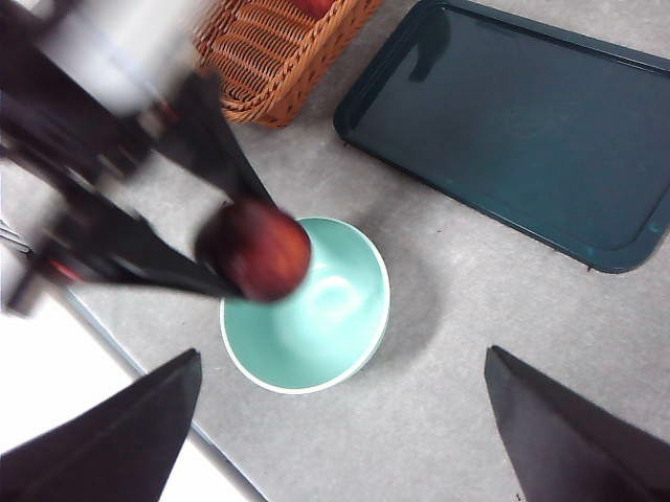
Input: Please work out how wide the plum is.
Output: 54 mm
Input: Distance of the dark tray at (513,136) relative to the plum at (254,249)?
Output: 237 mm
Input: Guess how far the plum is from the lens.
Output: 224 mm
